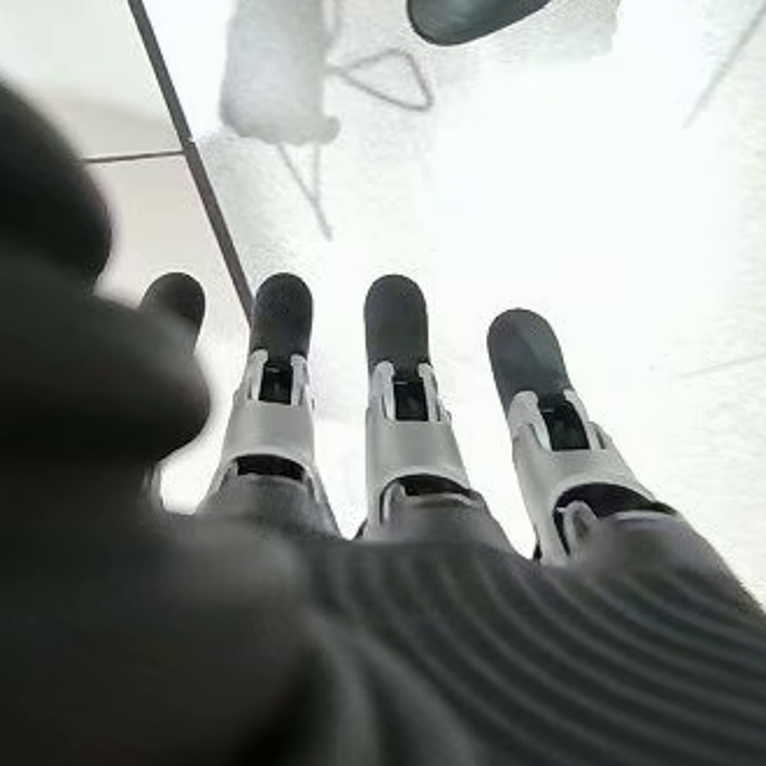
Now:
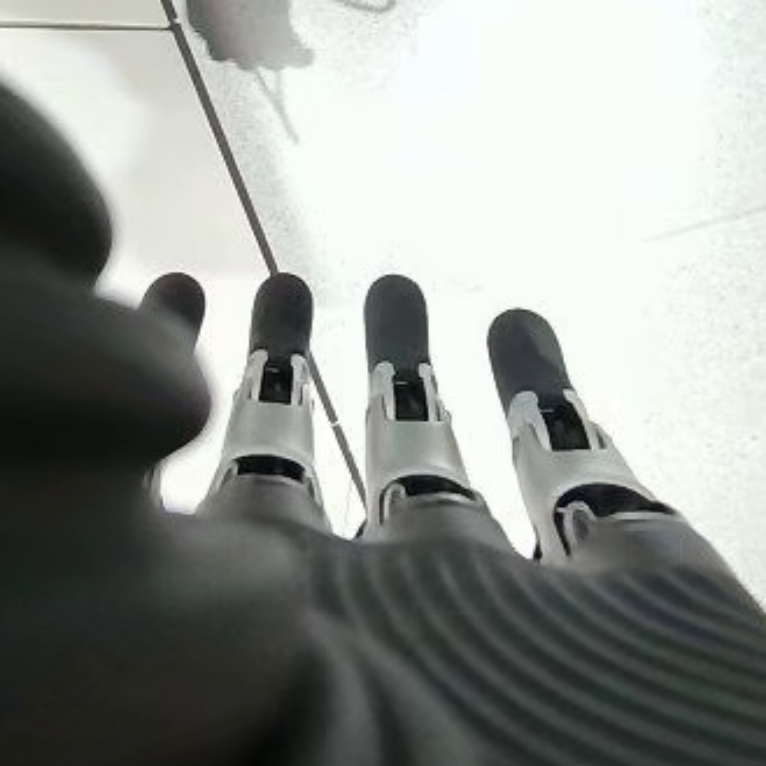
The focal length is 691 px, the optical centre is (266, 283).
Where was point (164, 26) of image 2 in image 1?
[175, 151]
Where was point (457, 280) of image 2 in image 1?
[476, 410]
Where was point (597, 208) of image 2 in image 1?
[624, 339]
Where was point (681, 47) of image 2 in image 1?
[706, 177]
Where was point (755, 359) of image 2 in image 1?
out of view
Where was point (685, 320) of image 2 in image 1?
[727, 463]
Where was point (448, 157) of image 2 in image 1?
[464, 280]
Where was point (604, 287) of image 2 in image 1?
[635, 424]
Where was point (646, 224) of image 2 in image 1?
[678, 358]
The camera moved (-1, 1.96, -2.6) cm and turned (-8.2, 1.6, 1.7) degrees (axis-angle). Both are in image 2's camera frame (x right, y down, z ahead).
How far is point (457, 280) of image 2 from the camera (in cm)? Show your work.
Match in image 1: (476, 410)
Lens distortion: small
With the camera's turn undone = (476, 410) rotated by (8.2, -1.6, -1.7) degrees = (454, 303)
Parallax in y = 303 - 280 = 23 px
Pixels from centre = 303 - 283 = 20 px
Depth = (focal length × move down - pixels from centre × move ahead) / parallax = (691 × 1.96 - 20 × (-2.6)) / 23 = (1354.36 - (-52)) / 23 = 1406.36 / 23 = 61.1 cm
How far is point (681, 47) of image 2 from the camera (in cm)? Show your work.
Match in image 1: (706, 177)
Lens distortion: small
With the camera's turn undone = (706, 177) rotated by (8.2, -1.6, -1.7) degrees = (689, 62)
Parallax in y = 62 - 47 = 15 px
Pixels from centre = 62 - 283 = -221 px
Depth = (focal length × move down - pixels from centre × move ahead) / parallax = (691 × 1.96 - (-221) × (-2.6)) / 15 = (1354.36 - 574.6) / 15 = 779.76 / 15 = 52.0 cm
